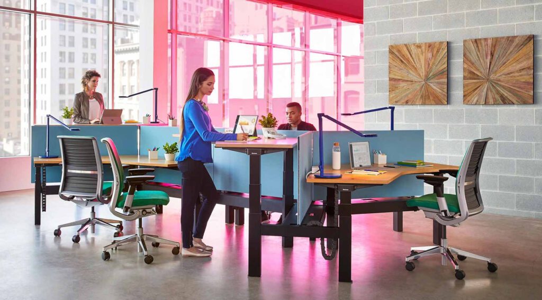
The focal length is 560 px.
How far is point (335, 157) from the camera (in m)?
4.684
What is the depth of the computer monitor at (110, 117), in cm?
654.7
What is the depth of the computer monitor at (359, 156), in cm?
499.2
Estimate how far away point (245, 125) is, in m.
4.723
